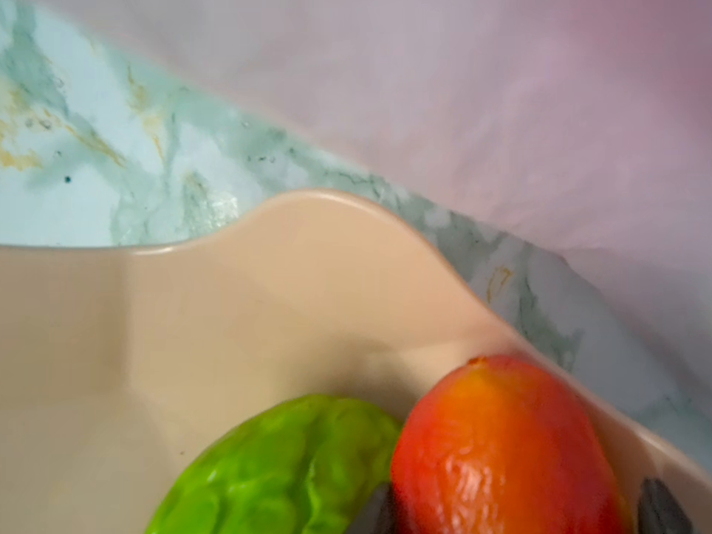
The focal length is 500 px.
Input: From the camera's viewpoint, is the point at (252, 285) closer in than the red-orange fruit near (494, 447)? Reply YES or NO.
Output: NO.
